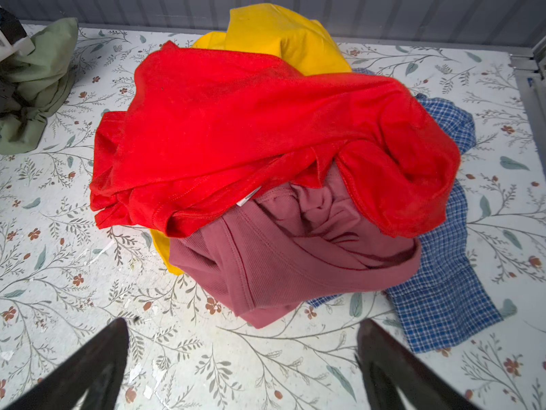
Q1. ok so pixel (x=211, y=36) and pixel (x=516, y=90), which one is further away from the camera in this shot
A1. pixel (x=516, y=90)

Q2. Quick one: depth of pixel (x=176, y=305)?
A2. about 260 millimeters

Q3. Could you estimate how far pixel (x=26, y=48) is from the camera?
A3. about 301 millimeters

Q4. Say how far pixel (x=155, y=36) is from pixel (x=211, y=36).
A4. about 291 millimeters

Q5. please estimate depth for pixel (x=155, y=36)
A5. about 448 millimeters

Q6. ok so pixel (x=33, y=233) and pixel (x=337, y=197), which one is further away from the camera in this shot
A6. pixel (x=33, y=233)

